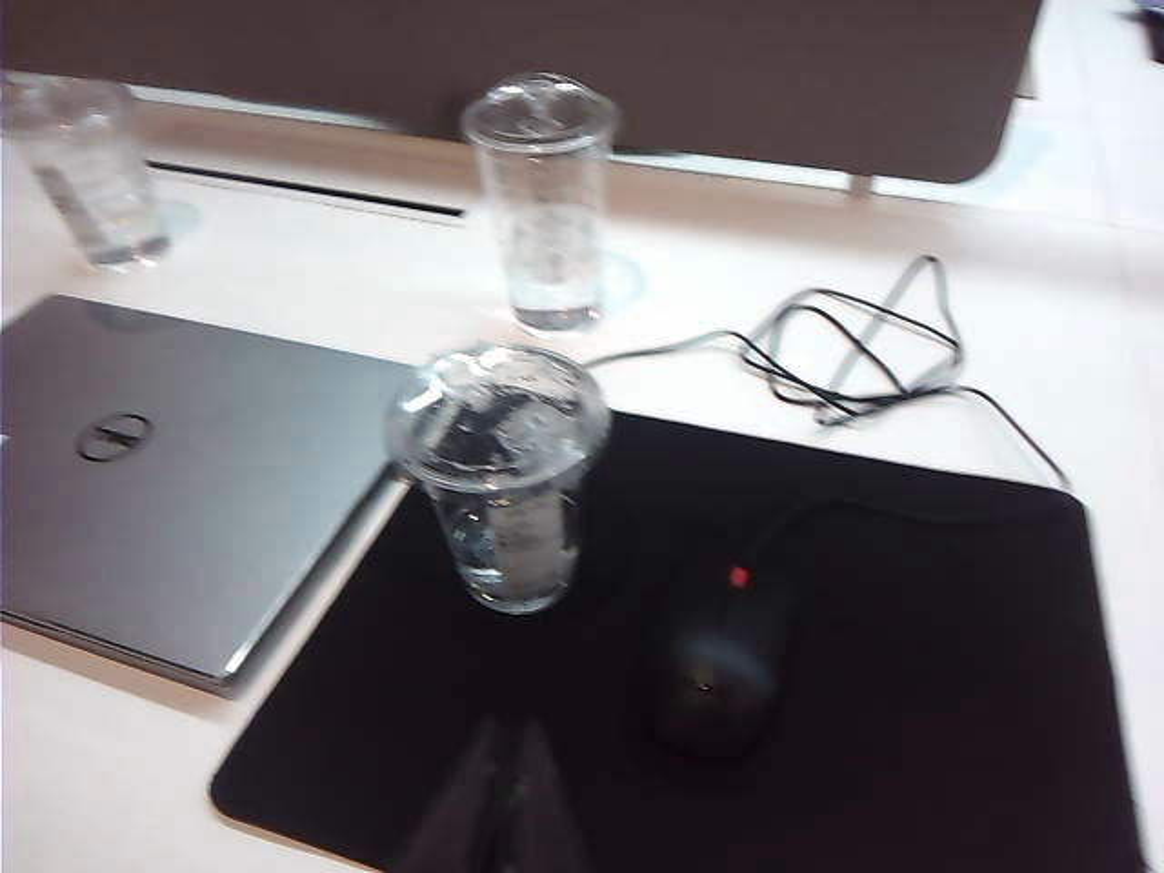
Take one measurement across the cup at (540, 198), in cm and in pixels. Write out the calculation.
Physical size ≈ 16.3 cm
Opposite edges: (540, 73), (540, 330)
Size in the image = 330 − 73 = 257 px
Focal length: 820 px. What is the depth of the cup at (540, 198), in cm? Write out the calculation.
Depth = focal length × physical size ÷ size in the image = 820 × 16.3 ÷ 257 = 52.0 cm
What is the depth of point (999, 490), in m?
0.457
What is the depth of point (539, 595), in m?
0.400
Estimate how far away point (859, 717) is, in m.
0.361
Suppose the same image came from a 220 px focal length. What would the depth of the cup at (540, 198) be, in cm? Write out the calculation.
Depth = focal length × physical size ÷ size in the image = 220 × 16.3 ÷ 257 = 14.0 cm
